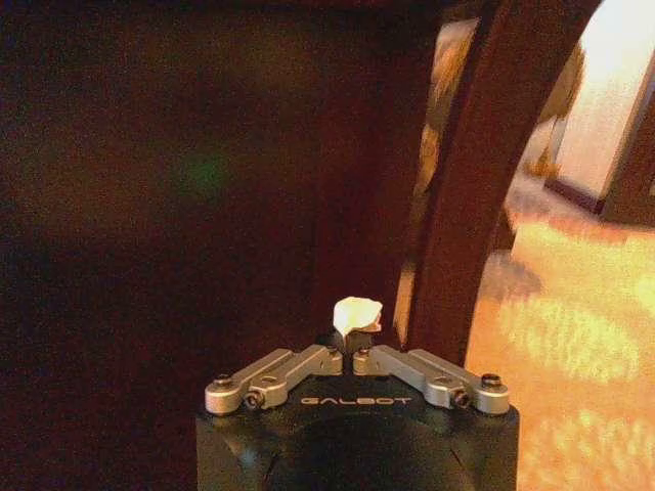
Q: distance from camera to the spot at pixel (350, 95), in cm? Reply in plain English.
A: That's 68.3cm.
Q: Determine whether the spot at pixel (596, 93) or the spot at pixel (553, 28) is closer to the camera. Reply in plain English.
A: The spot at pixel (553, 28) is nearer the lens.
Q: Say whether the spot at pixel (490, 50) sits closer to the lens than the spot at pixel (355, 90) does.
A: Yes
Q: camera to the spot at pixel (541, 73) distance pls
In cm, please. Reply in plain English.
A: Approximately 30.7cm.
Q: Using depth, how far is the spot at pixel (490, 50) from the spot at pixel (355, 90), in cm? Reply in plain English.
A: I get 40.4cm.
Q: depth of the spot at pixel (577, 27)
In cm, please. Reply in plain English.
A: Approximately 28.5cm.
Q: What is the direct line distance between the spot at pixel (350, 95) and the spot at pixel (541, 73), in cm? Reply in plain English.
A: Looks like 41.4cm.
